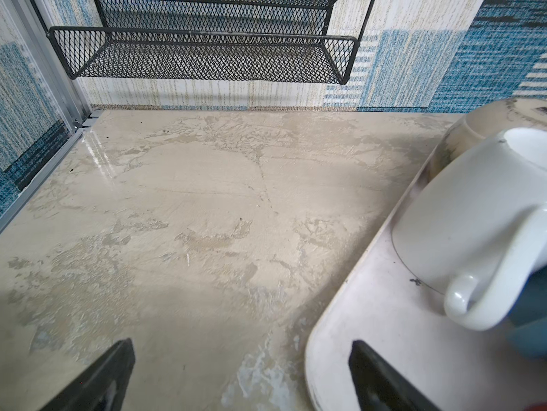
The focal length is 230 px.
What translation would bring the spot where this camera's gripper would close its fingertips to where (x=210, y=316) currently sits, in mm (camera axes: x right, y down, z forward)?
(-33, 26, 65)

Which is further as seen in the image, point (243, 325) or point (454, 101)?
point (454, 101)

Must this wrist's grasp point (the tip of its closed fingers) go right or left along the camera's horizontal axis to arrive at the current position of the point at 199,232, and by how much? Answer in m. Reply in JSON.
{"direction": "left", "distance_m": 0.055}

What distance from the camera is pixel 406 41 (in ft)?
1.245

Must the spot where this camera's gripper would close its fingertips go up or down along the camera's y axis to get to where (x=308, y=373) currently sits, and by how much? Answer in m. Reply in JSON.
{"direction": "down", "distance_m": 0.049}

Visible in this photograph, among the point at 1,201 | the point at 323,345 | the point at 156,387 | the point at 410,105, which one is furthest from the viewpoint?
the point at 410,105

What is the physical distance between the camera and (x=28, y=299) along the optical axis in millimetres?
150

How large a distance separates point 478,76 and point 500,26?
0.068 m

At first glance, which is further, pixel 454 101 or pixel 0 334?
pixel 454 101

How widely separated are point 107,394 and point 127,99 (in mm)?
380

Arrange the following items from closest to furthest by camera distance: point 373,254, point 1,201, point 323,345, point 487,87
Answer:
point 323,345 < point 373,254 < point 1,201 < point 487,87

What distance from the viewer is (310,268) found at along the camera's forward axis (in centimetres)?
19.2

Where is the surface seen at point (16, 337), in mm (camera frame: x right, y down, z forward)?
(-176, 85, 136)

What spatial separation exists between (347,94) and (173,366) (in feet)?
1.259

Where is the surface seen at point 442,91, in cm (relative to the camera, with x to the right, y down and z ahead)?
(28.1, -18.0, 42.5)

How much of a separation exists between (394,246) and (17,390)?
0.279 m

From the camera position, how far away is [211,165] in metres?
0.254

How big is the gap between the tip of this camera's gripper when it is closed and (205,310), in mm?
80

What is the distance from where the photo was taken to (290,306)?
17.2 centimetres

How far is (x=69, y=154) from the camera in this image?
24.8cm

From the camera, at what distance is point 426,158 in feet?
0.959

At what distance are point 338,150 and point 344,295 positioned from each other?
16.6 cm

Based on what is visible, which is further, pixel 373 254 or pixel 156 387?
pixel 373 254

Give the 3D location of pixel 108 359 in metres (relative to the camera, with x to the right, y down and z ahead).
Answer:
(-0.056, 0.049, 0.072)

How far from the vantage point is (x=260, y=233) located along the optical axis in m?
0.207

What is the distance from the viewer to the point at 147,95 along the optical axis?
1.110ft

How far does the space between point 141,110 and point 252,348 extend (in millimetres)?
329
